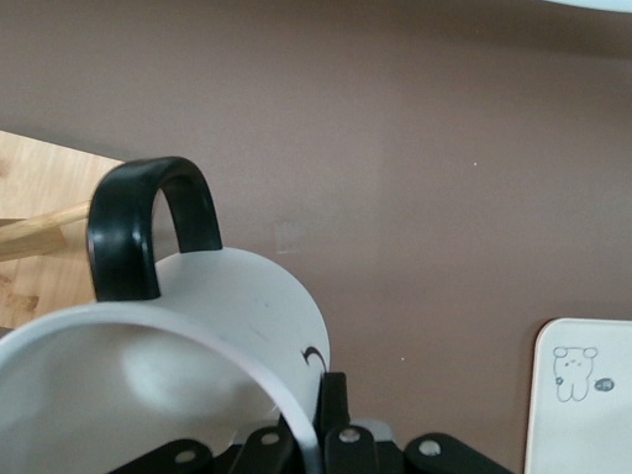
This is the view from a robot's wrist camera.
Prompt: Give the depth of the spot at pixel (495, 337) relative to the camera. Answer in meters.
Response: That's 0.51 m.

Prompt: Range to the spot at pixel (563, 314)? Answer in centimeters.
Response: It's about 53 cm away.

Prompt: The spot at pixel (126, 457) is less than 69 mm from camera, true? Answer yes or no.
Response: No.

